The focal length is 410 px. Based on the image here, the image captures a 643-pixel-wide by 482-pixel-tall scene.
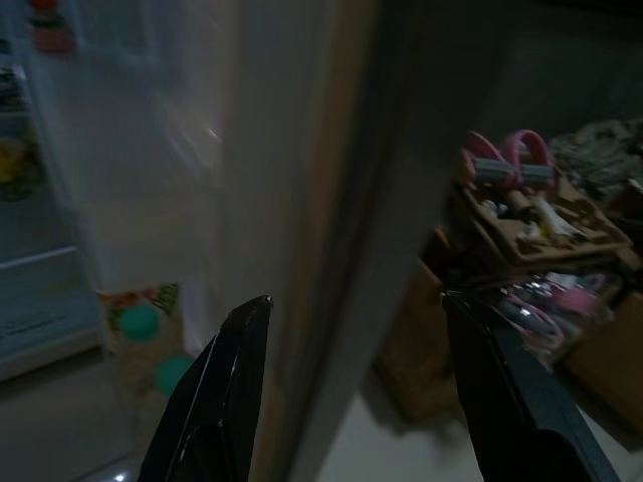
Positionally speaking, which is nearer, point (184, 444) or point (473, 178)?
point (184, 444)

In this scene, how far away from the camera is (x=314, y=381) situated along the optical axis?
0.772 feet

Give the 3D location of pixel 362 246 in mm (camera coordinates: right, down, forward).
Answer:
(17, 6, 166)

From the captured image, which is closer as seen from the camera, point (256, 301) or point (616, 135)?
point (256, 301)

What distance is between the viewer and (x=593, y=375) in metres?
0.886

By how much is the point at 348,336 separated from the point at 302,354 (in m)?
0.028

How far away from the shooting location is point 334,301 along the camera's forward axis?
0.188 meters

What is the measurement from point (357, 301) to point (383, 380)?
29.77 inches

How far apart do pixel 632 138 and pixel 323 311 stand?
3.571 feet

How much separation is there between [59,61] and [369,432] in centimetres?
79.0

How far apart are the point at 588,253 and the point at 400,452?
512mm

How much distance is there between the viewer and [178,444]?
64 millimetres

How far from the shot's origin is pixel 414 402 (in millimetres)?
806

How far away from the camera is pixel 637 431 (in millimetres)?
856

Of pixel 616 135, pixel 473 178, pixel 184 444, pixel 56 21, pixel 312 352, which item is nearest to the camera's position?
pixel 184 444

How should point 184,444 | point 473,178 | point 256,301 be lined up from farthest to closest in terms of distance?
point 473,178 > point 256,301 > point 184,444

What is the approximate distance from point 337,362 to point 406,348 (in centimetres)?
59.4

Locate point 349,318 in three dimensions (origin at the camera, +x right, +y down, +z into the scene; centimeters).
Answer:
(1.4, 4.3, 20.0)

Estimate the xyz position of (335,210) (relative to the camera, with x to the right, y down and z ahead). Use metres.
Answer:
(0.005, -0.008, 0.154)

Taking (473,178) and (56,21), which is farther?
(473,178)

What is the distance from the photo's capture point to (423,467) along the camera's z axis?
784 millimetres

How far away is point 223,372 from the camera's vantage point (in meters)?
0.077

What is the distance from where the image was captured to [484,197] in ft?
2.413
